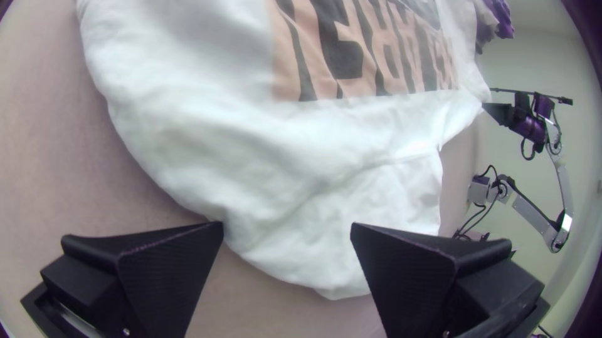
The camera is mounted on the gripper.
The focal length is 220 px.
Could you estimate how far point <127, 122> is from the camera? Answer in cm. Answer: 7.0 cm.
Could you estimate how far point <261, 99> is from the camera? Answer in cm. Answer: 10.1 cm.
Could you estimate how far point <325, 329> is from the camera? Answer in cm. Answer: 19.9 cm.
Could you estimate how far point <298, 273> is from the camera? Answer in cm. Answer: 12.8 cm.
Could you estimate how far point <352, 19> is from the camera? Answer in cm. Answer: 13.6 cm.
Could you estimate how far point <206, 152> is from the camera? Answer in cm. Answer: 8.6 cm.
